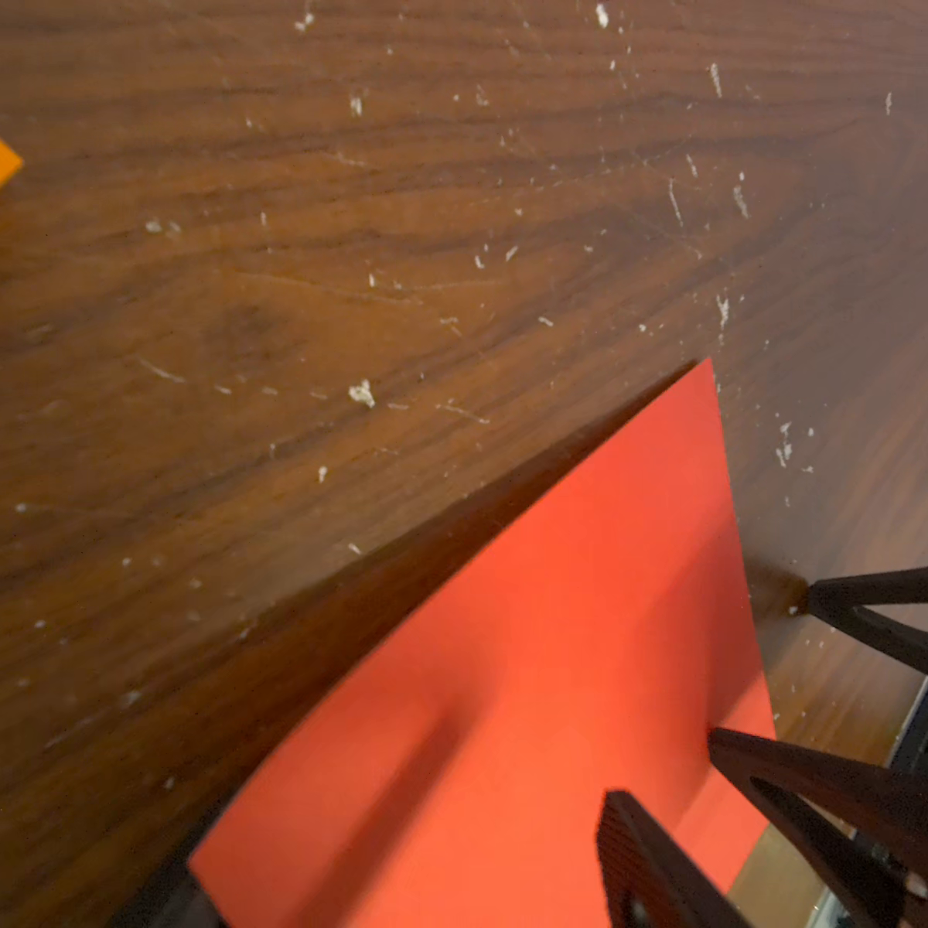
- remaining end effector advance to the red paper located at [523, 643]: 1.6 inches.
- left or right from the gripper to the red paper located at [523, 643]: Right.
